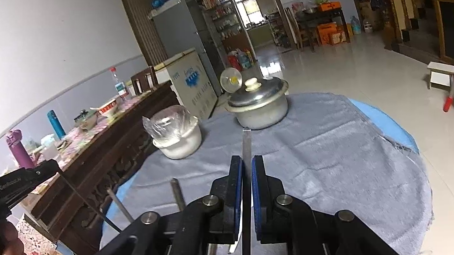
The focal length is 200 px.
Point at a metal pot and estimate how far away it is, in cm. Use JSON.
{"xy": [259, 104], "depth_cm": 58.5}
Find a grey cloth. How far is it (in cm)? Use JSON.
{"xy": [331, 158], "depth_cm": 40.9}
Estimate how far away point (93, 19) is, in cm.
160.2
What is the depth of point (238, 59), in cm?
439.6
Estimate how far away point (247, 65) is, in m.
4.407
